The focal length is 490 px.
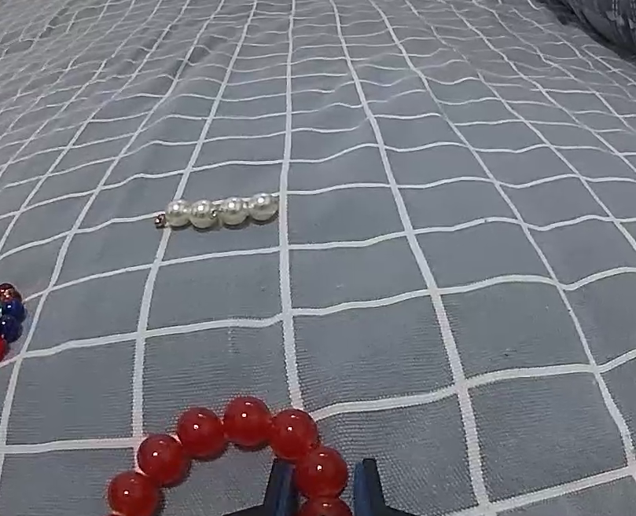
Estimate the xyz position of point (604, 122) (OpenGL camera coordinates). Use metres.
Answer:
(0.199, 0.106, -0.292)

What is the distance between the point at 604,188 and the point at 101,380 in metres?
0.24

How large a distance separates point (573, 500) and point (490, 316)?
6.6 cm

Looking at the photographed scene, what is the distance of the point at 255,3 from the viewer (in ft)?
1.90

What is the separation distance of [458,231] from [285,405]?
0.334 feet

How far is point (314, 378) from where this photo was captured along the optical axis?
13.7 cm

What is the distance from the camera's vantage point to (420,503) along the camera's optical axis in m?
0.11

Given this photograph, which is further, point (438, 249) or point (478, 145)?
point (478, 145)

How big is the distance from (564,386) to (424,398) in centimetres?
4.5

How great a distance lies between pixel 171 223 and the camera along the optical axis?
0.20 m

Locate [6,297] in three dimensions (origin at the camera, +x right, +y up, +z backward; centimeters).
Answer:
(-13.0, -1.0, -17.2)

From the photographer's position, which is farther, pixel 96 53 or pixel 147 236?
pixel 96 53

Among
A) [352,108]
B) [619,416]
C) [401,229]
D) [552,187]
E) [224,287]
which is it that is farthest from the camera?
[352,108]

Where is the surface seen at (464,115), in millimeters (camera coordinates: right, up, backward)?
(89, 93, -286)

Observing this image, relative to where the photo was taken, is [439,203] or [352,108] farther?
[352,108]

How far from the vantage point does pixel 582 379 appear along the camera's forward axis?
13.1cm

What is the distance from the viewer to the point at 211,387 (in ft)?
0.45

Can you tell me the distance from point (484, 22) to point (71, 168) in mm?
466

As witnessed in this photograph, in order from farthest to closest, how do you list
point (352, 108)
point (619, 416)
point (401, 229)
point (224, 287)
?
point (352, 108) → point (401, 229) → point (224, 287) → point (619, 416)

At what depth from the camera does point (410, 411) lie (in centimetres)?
12.6

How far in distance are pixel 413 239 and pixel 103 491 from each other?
140 mm

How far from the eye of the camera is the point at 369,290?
16.4 centimetres

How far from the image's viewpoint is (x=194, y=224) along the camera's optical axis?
199 mm
